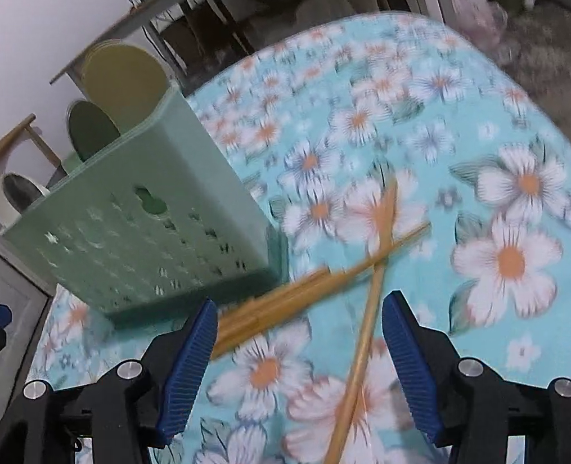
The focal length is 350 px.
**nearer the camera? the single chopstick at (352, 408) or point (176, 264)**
the single chopstick at (352, 408)

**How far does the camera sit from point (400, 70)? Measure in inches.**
13.1 inches

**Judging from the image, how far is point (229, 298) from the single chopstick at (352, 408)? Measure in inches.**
4.9 inches

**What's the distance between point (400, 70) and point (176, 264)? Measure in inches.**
11.8 inches

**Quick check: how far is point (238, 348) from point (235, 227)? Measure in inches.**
3.2 inches

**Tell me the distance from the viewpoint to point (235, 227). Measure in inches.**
8.1 inches

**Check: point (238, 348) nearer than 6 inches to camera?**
nope

